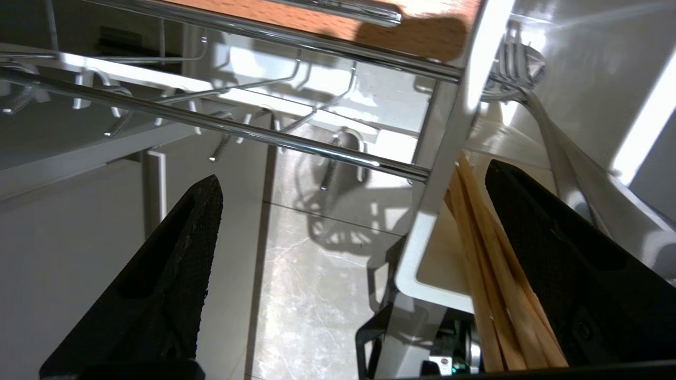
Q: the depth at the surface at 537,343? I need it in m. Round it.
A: Roughly 0.14 m from the viewpoint.
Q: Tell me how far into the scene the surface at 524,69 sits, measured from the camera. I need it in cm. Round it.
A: Approximately 22 cm.
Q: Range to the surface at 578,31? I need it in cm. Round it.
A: Around 20 cm.
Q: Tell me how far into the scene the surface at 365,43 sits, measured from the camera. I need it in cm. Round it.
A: Roughly 15 cm.
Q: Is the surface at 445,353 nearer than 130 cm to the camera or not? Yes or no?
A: Yes
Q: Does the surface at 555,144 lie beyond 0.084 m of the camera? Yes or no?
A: Yes
